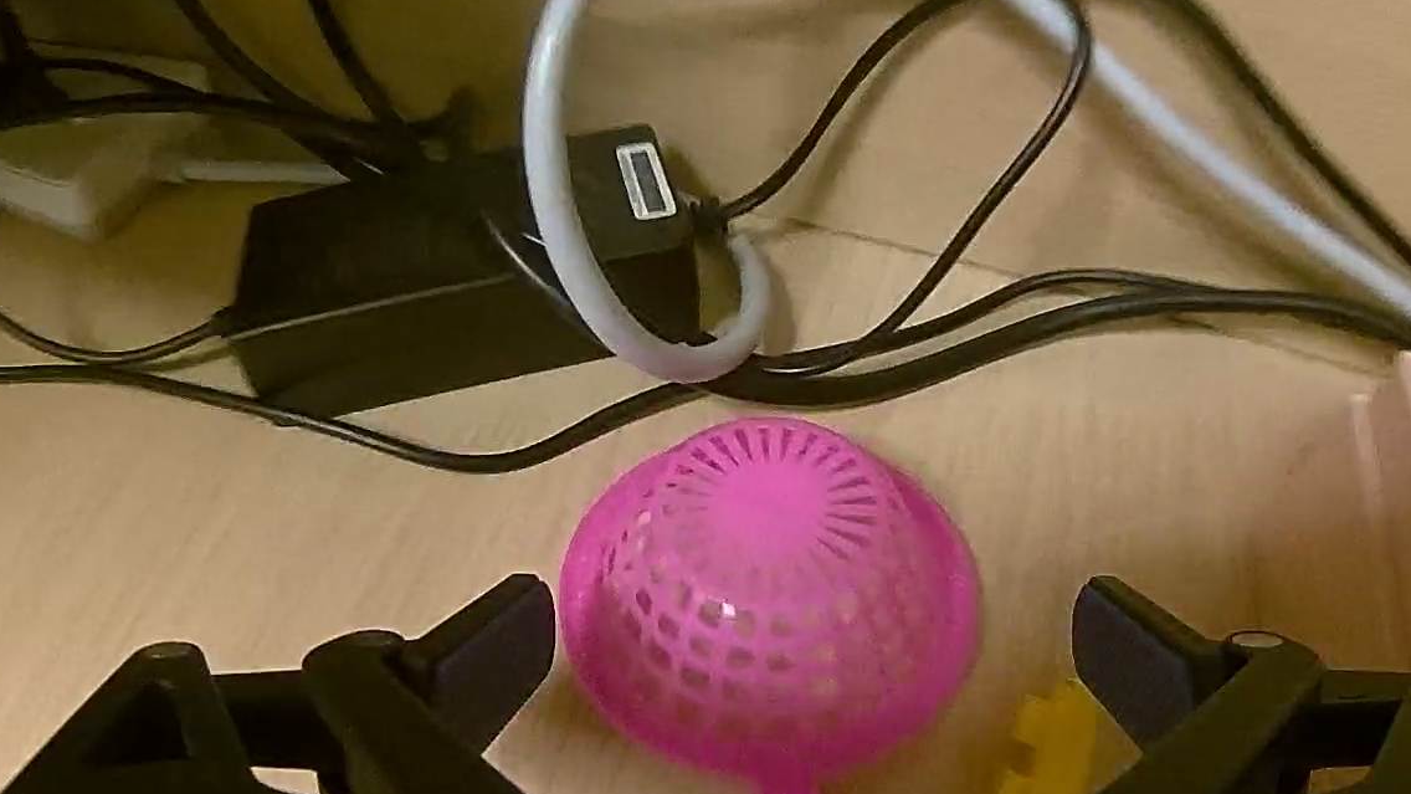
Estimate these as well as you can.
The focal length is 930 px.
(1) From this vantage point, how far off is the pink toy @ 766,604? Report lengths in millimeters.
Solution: I'd say 158 mm.
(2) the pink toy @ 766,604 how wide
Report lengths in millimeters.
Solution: Close to 74 mm.
